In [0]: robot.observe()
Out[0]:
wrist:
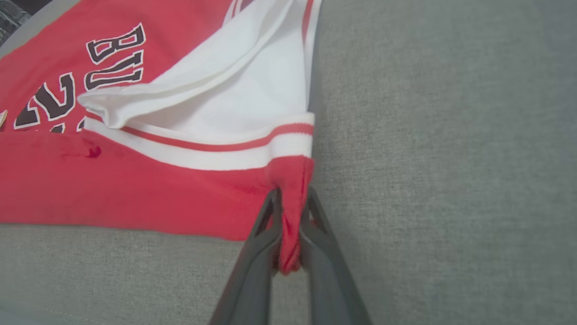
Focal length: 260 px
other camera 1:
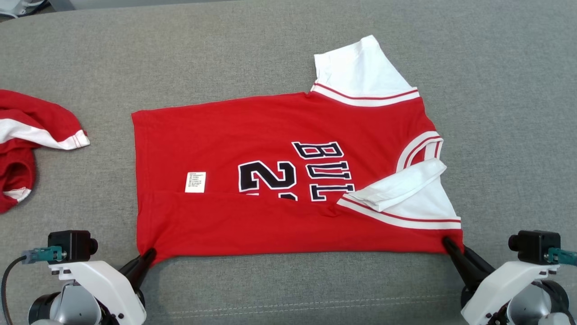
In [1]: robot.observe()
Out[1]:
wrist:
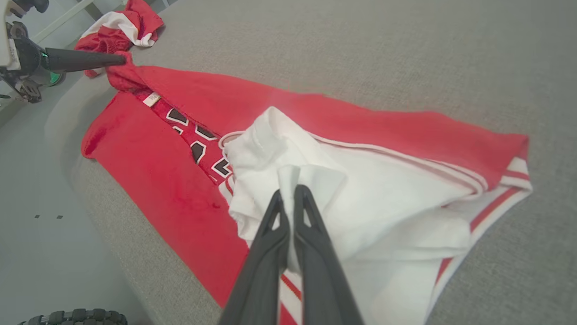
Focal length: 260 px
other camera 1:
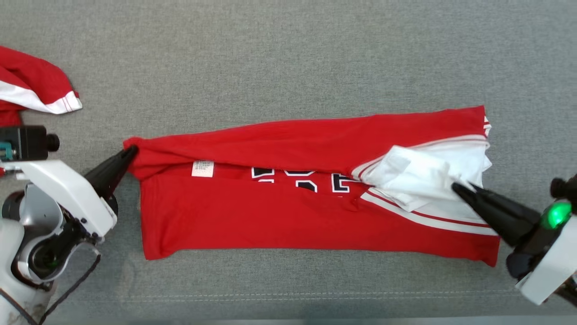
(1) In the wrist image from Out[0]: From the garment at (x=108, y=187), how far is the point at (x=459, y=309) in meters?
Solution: Just about 0.18 m.
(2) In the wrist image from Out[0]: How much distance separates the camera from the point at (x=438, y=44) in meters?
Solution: About 0.11 m from the camera.
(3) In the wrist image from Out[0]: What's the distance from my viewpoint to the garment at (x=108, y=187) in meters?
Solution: It's about 0.16 m away.
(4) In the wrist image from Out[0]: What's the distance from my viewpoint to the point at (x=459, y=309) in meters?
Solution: 0.08 m.
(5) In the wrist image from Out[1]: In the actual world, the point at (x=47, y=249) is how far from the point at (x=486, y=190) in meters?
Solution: 1.14 m
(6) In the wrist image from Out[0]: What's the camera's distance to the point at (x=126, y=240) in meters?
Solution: 0.15 m from the camera.
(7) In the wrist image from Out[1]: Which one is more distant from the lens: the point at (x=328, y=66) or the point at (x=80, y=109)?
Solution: The point at (x=80, y=109) is more distant.
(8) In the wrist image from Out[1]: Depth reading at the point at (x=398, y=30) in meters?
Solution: Roughly 0.24 m from the viewpoint.
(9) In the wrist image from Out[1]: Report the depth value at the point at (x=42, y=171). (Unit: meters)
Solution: About 1.11 m from the camera.
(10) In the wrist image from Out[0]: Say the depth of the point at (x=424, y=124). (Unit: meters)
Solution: 0.10 m or so.
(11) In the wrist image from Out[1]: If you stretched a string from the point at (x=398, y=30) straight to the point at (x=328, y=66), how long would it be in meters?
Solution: 0.07 m or so.
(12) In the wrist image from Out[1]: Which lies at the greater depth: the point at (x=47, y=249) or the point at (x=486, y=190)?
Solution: The point at (x=47, y=249) is farther.
